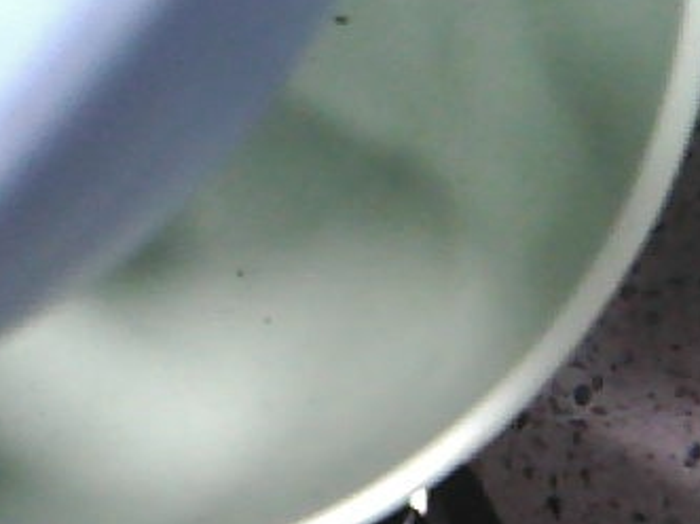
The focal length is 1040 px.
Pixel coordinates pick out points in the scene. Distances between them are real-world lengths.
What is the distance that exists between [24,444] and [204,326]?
0.031 metres

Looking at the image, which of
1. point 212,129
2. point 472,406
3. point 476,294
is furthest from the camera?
point 476,294

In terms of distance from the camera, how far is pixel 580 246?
11.1cm

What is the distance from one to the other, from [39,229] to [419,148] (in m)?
0.089

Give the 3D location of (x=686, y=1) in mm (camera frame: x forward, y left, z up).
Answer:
(101, -33, 26)

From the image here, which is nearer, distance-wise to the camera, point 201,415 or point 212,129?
point 212,129

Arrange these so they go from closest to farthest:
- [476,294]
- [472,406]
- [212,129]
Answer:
[212,129] < [472,406] < [476,294]

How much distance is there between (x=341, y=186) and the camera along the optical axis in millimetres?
157

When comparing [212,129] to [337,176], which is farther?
[337,176]

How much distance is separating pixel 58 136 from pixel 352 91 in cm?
9.3

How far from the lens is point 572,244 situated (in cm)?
11.5

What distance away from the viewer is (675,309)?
150 mm

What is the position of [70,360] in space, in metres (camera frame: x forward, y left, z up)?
(0.152, 0.040, -0.014)

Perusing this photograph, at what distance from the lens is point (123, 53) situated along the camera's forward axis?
0.068 m

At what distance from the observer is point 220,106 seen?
7.8 cm

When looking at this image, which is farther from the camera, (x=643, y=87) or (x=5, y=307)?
(x=643, y=87)

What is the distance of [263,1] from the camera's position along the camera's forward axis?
0.075 meters

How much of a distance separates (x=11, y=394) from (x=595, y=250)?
84 millimetres

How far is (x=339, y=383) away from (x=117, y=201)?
7.3 centimetres

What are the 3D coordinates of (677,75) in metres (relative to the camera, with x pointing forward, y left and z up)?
(0.100, -0.032, 0.018)

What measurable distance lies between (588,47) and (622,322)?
0.143ft

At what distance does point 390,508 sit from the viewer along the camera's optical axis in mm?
100

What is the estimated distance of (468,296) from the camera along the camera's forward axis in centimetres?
14.3
